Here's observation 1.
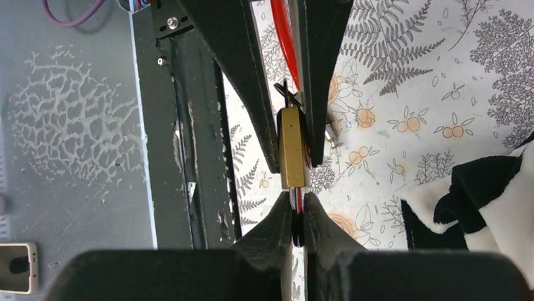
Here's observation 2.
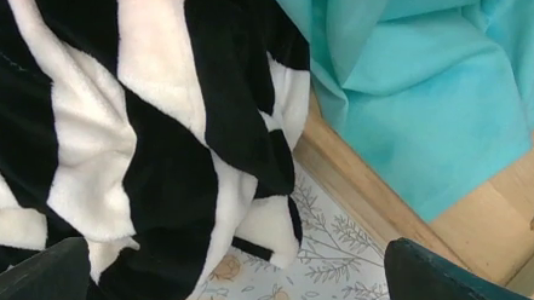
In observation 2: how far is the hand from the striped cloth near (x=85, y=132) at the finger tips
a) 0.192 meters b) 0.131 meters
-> a
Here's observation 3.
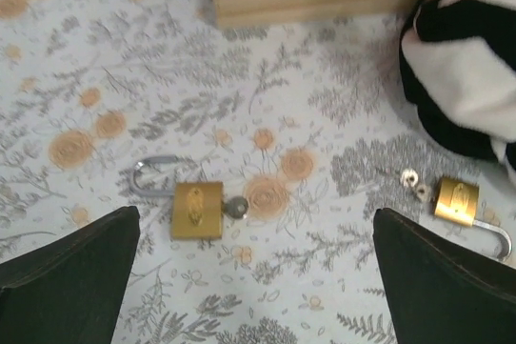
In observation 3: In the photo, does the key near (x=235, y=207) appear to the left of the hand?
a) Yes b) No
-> a
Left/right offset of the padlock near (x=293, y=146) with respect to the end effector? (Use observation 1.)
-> 0.002 meters to the left
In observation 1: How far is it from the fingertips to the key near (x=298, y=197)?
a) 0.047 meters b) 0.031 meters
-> b
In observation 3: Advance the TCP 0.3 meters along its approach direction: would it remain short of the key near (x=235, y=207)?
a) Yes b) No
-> b
